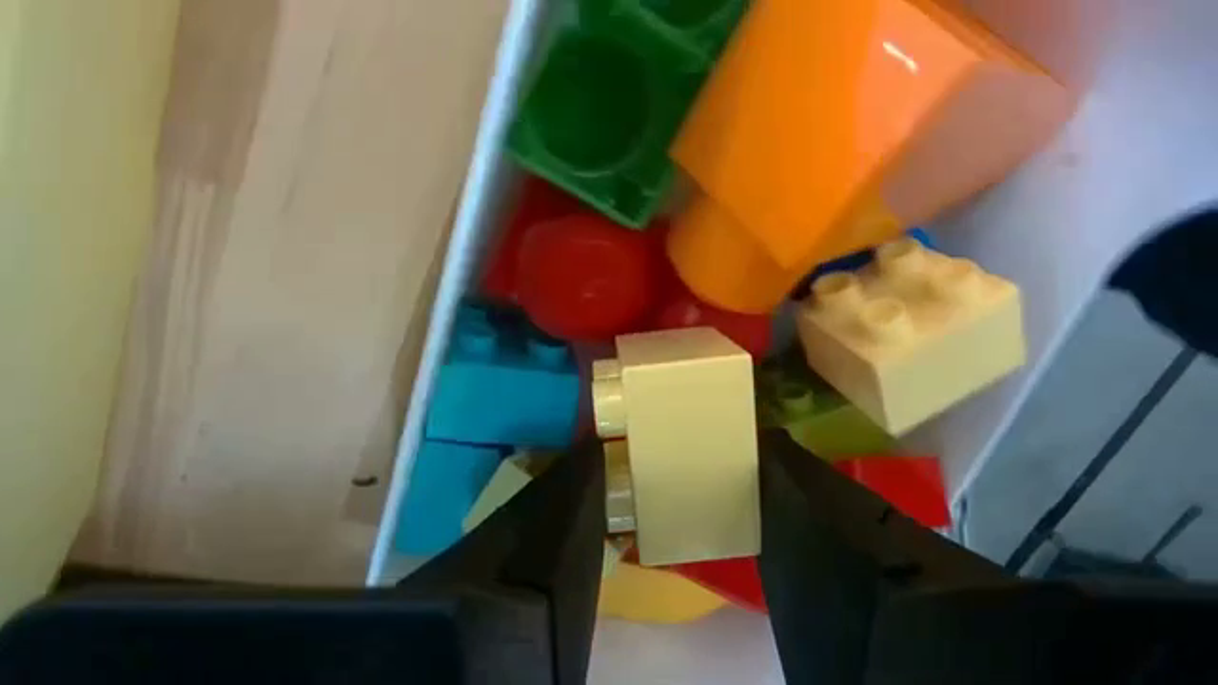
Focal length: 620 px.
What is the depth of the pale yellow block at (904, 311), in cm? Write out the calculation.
Physical size ~ 3.3 cm
Endpoints: (876, 261), (956, 402)
Size in pixels = sqrt((956 - 876)**2 + (402 - 261)**2) = 162 px
Distance from the camera = focal length * physical size / size in pixels = 620 * 3.3 / 162 = 12.6 cm
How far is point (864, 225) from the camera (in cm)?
10.6
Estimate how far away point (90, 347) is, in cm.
13.8
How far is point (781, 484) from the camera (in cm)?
8.5
